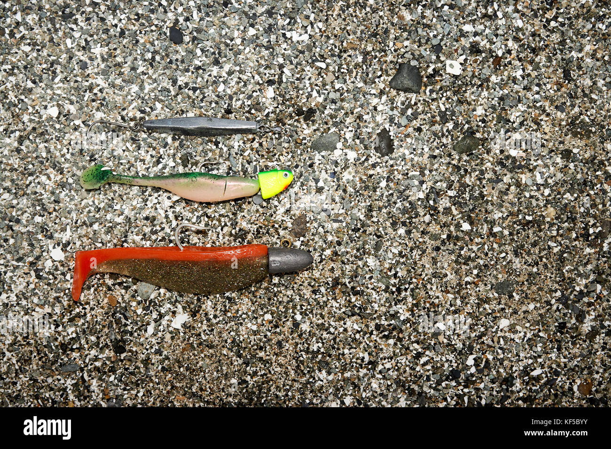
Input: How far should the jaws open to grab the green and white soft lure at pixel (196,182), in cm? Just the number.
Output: 2.1
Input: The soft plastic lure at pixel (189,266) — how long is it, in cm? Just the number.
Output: 17.8
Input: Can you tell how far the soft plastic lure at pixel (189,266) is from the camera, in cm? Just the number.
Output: 36.8
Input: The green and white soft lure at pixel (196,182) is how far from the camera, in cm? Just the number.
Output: 37.6
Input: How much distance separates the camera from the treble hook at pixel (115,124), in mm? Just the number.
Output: 385
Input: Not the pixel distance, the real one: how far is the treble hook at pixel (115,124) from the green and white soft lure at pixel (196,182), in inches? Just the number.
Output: 3.2
